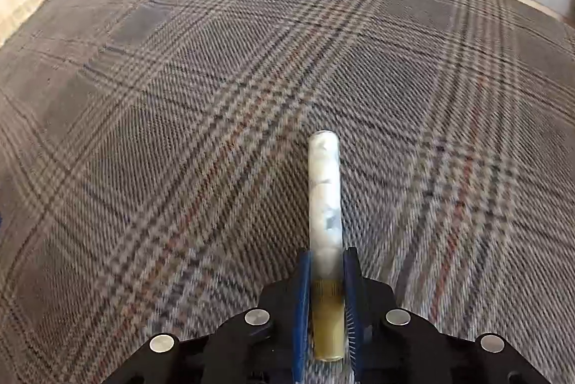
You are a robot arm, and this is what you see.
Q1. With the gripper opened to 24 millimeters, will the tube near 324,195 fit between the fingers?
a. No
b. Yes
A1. b

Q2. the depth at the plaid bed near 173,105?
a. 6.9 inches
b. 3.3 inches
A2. a

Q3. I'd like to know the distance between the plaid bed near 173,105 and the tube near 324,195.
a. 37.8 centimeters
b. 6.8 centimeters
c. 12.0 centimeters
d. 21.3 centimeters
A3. c

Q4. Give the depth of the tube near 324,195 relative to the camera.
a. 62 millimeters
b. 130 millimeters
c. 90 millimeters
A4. b

